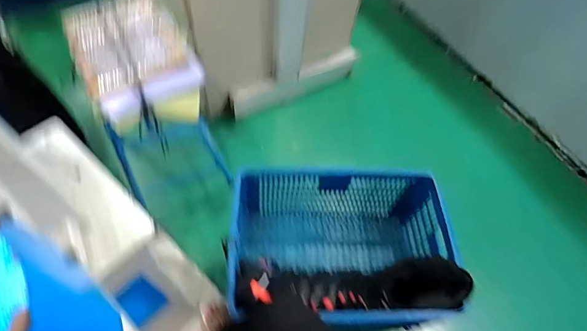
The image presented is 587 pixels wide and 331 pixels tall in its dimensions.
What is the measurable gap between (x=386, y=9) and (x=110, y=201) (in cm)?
165.1

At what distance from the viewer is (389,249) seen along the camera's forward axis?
1.24 meters

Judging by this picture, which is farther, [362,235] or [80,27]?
[362,235]

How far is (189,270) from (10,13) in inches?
58.81

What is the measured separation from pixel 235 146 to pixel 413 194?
2.385 feet

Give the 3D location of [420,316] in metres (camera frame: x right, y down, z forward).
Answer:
(0.318, 0.381, 0.903)

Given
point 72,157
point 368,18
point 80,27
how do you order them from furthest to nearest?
point 368,18
point 80,27
point 72,157

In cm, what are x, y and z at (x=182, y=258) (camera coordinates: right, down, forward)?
(-34.9, 29.2, 110.2)

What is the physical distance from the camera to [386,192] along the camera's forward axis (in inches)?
47.18

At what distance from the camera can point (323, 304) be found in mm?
979

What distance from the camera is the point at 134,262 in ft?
3.31

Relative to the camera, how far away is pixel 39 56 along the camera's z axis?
1733 mm

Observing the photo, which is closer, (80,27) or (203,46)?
(80,27)

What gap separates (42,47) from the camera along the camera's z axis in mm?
1723

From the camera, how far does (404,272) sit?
0.93 m

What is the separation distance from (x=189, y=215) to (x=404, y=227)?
0.74 meters

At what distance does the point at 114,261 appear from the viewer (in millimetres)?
507

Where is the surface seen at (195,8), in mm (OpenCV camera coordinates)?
(-293, -466, 1076)

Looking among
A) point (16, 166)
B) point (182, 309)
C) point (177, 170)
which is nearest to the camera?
point (16, 166)

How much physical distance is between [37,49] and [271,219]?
1461mm

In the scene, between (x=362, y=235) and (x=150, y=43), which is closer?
(x=150, y=43)

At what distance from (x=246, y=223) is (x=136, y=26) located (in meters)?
0.65

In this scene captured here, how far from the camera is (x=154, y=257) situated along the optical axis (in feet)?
3.50
